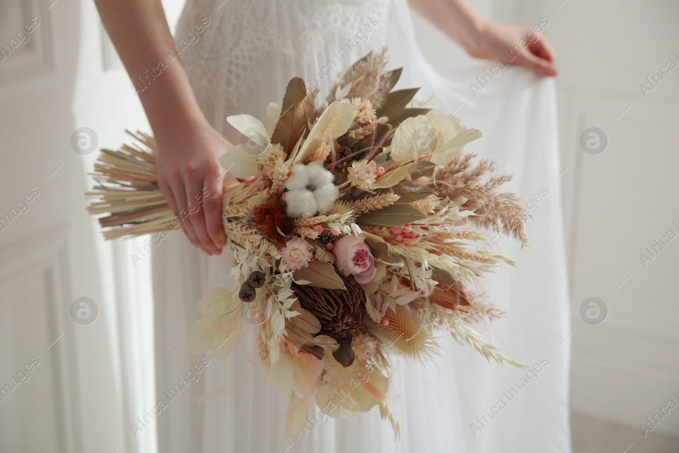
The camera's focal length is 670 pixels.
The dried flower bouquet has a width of 16.7 inches.
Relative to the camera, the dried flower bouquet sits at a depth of 29.3 inches.
